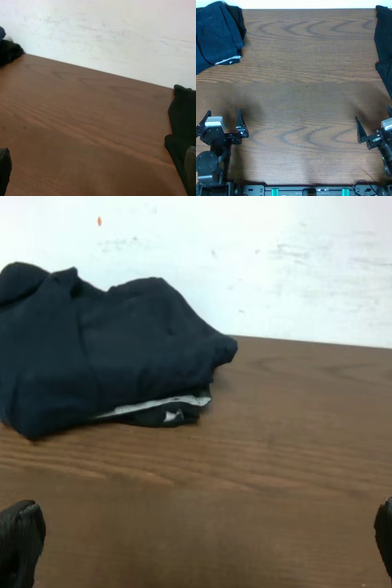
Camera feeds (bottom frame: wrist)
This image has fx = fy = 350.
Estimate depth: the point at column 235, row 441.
0.377 m

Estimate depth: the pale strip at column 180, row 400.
0.382 m

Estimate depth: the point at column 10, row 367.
0.317 m

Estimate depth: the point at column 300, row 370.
0.518 m

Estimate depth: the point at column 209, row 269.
0.548 m

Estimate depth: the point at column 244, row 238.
0.519 m

